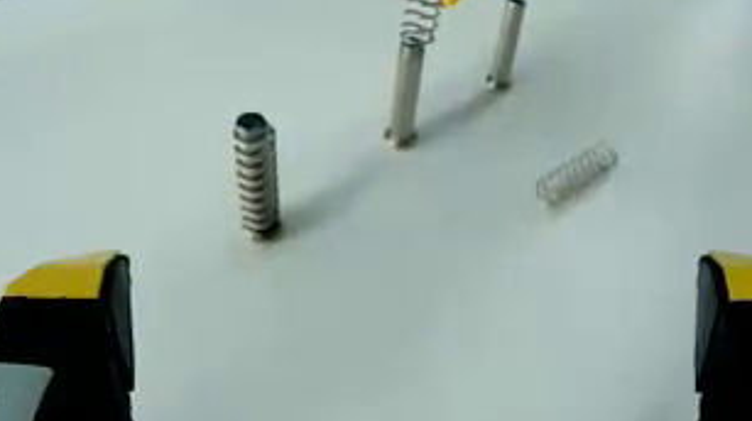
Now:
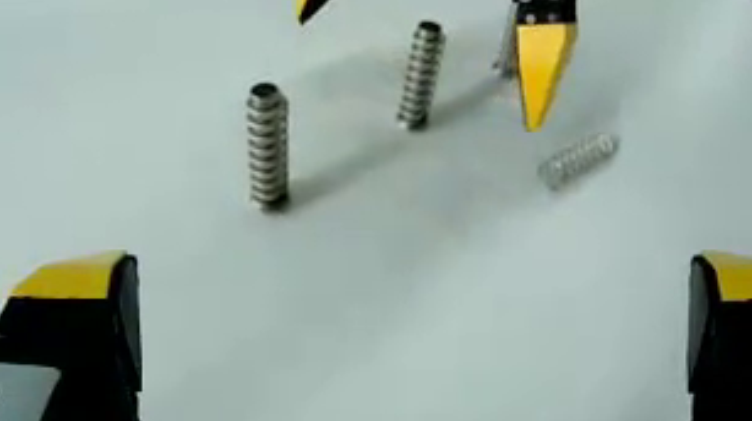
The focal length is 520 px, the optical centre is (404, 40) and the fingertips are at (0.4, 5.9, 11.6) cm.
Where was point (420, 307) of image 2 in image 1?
[416, 333]
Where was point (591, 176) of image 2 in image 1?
[589, 190]
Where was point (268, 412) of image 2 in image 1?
out of view
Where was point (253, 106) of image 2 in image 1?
[239, 138]
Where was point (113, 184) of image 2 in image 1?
[105, 215]
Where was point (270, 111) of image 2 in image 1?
[257, 142]
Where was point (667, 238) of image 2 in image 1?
[669, 250]
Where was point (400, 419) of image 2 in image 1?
out of view
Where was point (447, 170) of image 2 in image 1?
[440, 189]
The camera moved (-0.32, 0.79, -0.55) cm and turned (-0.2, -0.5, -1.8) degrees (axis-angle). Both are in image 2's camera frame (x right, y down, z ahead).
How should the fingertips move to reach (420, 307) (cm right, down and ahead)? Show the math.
Same point in image 1: (416, 333)
Lens distortion: too large to triangulate
Depth ≈ 17.5 cm
Right of the camera ≈ 0.6 cm
Down from the camera ≈ 9.9 cm
From the fingertips = (right, down, depth) - fingertips = (0.6, 9.9, 17.5) - (0.4, 5.9, 11.6) = (0.2, 4.0, 5.9) cm
Between the fingers? no
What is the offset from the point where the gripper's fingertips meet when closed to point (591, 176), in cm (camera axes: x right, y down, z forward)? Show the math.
Same point in image 1: (589, 190)
Lens distortion: too large to triangulate
Depth ≈ 25.0 cm
Right of the camera ≈ 9.7 cm
Down from the camera ≈ 7.1 cm
From the fingertips = (right, down, depth) - fingertips = (9.7, 7.1, 25.0) - (0.4, 5.9, 11.6) = (9.3, 1.2, 13.4) cm
Between the fingers? no
